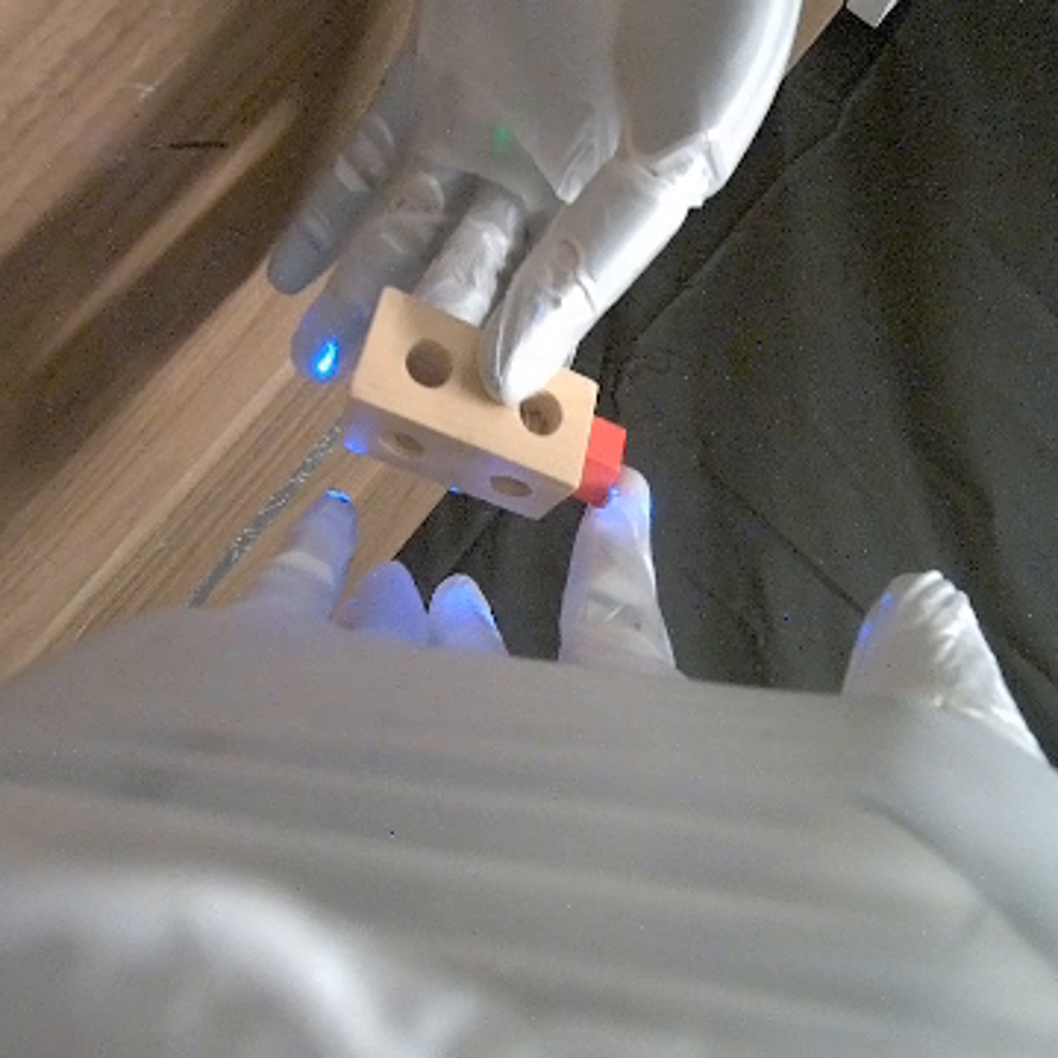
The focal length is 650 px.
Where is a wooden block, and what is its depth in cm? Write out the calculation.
Location: (501, 454)
Edges: (358, 364), (586, 451)
Size in pixels = √((586 - 358)² + (451 - 364)²) = 244 px
Physical size ≈ 6.1 cm
Distance = focal length · physical size / size in pixels = 650 · 6.1 / 244 = 16.2 cm
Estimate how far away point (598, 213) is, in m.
0.17
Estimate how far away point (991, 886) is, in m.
0.06
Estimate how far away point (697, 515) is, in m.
0.69
